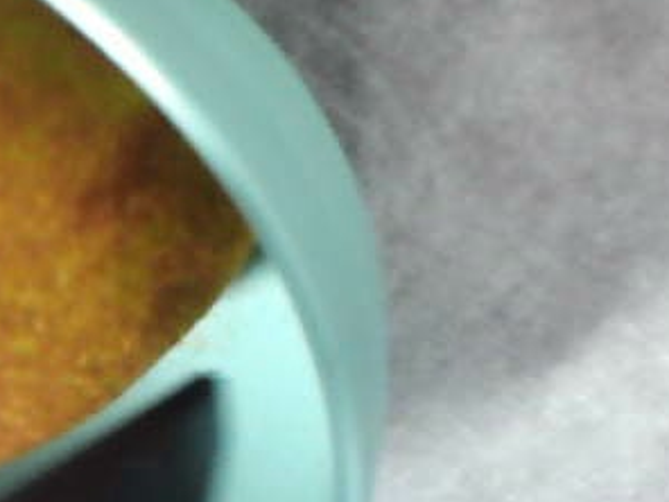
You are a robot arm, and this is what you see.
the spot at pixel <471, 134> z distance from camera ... 14 centimetres
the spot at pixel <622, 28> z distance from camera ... 13 centimetres
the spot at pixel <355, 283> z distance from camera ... 11 centimetres
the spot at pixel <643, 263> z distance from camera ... 14 centimetres
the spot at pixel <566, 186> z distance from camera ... 14 centimetres
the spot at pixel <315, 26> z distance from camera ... 14 centimetres
